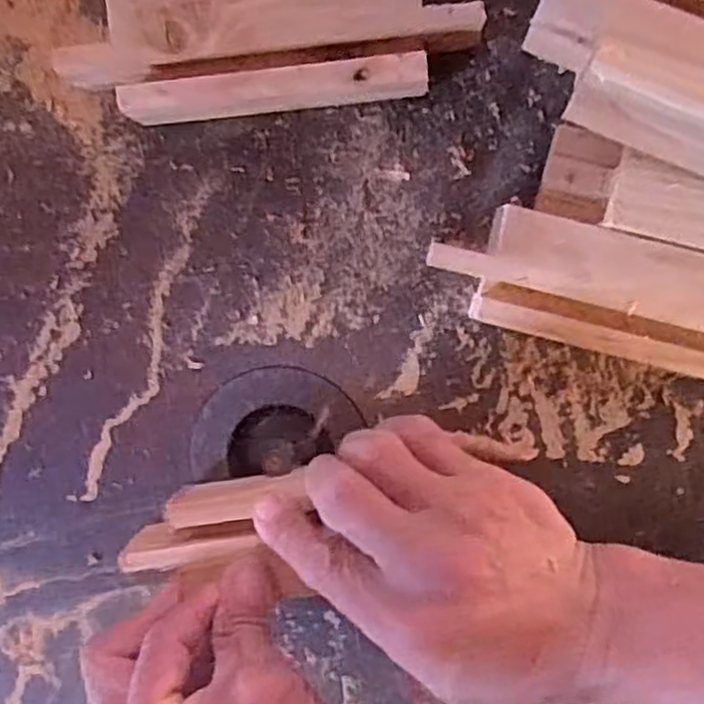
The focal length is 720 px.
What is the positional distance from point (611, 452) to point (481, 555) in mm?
111

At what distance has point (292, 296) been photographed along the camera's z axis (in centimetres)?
34.8

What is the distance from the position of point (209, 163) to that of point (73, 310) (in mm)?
99

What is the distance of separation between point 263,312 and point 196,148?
8.4 cm

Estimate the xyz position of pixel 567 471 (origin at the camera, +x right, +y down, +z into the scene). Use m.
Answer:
(0.105, 0.058, 0.350)

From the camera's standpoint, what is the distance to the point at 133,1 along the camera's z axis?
0.977ft

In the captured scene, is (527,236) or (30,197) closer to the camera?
(527,236)

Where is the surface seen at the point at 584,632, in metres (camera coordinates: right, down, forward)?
(0.090, 0.109, 0.280)

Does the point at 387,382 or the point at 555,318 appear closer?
the point at 555,318

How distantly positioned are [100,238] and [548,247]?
210mm

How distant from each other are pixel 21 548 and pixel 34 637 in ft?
0.165

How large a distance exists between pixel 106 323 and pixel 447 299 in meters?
0.167

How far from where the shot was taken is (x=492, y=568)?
0.273 metres

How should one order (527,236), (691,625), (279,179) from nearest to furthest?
(691,625) < (527,236) < (279,179)

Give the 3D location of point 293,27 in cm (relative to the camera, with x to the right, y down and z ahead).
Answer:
(-2.4, -13.1, 29.2)

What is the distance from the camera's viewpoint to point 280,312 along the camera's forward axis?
0.349 meters

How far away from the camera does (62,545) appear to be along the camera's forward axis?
1.213 ft

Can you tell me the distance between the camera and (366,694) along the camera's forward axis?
0.374m

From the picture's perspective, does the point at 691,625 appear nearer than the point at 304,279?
Yes

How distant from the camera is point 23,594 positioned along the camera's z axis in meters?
0.377

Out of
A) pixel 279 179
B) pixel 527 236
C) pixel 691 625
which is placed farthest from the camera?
pixel 279 179

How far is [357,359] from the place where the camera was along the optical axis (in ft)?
1.145

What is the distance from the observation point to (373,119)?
1.097 feet
